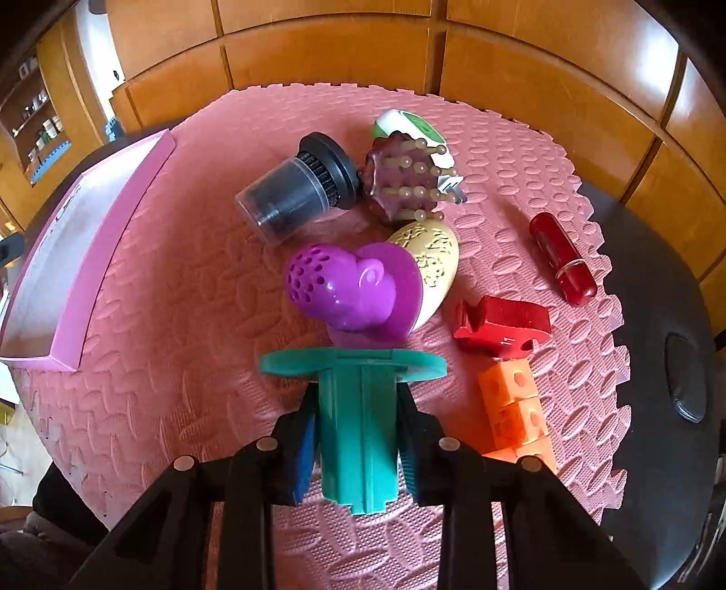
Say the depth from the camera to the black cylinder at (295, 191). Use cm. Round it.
In this image, the depth of the black cylinder at (295, 191) is roughly 14 centimeters.

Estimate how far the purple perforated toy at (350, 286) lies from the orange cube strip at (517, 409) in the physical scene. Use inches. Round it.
As the crow flies, the orange cube strip at (517, 409) to the purple perforated toy at (350, 286) is 3 inches.

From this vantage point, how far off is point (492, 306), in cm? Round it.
Point (492, 306) has a depth from the camera of 11 centimeters.

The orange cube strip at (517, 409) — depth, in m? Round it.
From the lens, the orange cube strip at (517, 409) is about 0.10 meters away.

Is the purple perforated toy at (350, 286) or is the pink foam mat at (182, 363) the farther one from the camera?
Ranking the purple perforated toy at (350, 286) and the pink foam mat at (182, 363) by depth, the farther comes out as the pink foam mat.

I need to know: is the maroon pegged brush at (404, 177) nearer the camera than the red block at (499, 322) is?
no

